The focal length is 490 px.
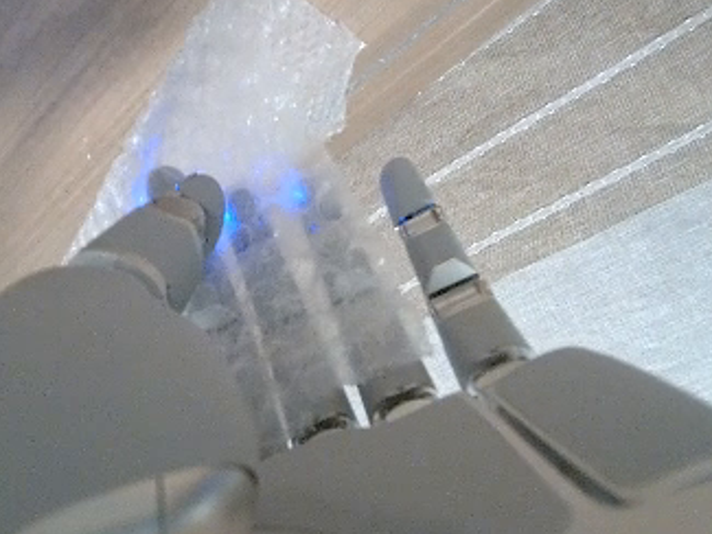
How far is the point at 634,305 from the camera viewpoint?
2.328 feet

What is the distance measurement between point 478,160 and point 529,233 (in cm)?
11.3

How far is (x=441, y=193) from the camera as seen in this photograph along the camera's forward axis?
2.376 feet

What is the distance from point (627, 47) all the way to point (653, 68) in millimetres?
38

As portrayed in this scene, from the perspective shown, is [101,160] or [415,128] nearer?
[101,160]

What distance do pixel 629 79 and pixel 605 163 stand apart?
3.48 inches

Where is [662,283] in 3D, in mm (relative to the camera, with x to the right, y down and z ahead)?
(384, 24, 699)

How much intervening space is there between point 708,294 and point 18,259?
768 mm

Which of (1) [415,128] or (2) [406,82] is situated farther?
(1) [415,128]

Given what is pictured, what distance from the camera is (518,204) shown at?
2.332 ft

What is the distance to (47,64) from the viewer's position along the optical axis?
0.16 metres

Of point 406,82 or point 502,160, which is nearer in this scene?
point 406,82

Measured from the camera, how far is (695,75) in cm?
65.0

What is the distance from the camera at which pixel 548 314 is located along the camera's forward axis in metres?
0.73

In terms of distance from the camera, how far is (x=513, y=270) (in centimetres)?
72.7

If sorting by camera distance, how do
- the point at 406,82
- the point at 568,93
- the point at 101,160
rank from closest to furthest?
the point at 101,160 → the point at 406,82 → the point at 568,93

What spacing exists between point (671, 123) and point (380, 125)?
343 mm

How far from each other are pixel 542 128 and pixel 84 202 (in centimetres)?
58.5

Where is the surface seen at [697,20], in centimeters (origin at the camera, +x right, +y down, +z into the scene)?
(37.1, -24.8, 64.0)

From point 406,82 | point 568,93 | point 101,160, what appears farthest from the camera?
point 568,93

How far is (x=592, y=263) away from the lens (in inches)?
27.91

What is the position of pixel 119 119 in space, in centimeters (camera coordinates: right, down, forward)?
(-11.0, -6.3, 21.7)

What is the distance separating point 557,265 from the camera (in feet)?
2.35
